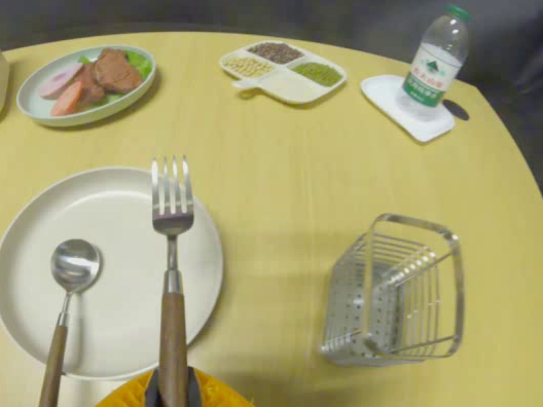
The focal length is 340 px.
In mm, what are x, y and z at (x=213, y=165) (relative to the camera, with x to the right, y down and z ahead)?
(-61, -47, 357)

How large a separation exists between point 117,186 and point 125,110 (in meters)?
0.163

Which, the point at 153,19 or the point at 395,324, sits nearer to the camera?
the point at 395,324

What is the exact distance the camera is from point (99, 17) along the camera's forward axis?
1.924ft

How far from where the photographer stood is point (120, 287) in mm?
253

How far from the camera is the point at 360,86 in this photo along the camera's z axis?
494 mm

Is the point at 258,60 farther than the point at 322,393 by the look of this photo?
Yes

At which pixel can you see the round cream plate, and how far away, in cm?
[119, 319], 23.6 cm

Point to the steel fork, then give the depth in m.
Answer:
(172, 278), 0.146 m

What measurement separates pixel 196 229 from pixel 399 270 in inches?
7.47

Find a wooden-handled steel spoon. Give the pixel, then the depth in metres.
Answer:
(64, 319), 0.213 metres

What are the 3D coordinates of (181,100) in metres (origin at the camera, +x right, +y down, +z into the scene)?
(-0.111, -0.162, 0.424)

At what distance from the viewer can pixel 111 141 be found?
0.364 metres

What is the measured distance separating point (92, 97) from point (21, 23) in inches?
20.52

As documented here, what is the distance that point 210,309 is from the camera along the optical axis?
9.17 inches

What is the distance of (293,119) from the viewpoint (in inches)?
16.69

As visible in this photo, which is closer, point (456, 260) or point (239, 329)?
point (456, 260)

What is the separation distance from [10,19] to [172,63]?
20.55 inches

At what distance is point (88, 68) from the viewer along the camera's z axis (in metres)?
0.416

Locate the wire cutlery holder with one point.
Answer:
(399, 294)

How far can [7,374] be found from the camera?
18.6 cm
